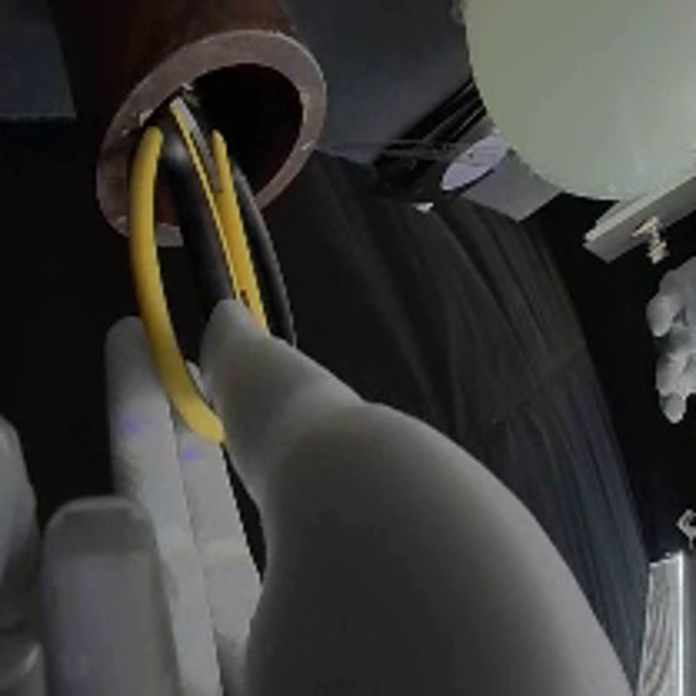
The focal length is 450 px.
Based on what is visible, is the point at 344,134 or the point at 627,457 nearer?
the point at 344,134

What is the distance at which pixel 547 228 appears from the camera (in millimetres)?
2608

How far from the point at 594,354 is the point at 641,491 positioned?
2.482 feet

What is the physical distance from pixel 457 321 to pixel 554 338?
0.977 meters

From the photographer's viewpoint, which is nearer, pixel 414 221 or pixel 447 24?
pixel 447 24

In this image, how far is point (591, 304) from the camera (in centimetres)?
249.5

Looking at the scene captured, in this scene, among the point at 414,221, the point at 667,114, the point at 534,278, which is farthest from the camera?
the point at 534,278

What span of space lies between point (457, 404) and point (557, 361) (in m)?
1.061

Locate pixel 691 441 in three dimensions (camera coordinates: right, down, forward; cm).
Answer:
(203.9, 32.1, 223.8)

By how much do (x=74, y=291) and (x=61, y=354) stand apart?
6.5cm

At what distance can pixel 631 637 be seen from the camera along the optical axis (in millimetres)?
1678

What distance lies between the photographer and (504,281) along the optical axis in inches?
64.42

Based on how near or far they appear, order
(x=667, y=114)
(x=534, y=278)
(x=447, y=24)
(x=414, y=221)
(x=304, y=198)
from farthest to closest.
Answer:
(x=534, y=278) > (x=414, y=221) > (x=304, y=198) > (x=447, y=24) > (x=667, y=114)

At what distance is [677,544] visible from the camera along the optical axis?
2.308m

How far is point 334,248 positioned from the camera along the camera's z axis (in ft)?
2.925

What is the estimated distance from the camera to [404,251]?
111.0 cm

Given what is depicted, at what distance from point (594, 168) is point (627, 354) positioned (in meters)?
2.648

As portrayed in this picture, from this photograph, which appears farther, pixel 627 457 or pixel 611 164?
pixel 627 457

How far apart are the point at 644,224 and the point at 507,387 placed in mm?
967

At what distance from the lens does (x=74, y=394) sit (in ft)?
1.334

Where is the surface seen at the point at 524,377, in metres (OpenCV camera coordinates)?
(0.591, 0.063, 1.463)

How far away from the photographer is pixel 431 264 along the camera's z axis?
119.6 cm

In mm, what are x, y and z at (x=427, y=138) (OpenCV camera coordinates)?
(75, -158, 413)
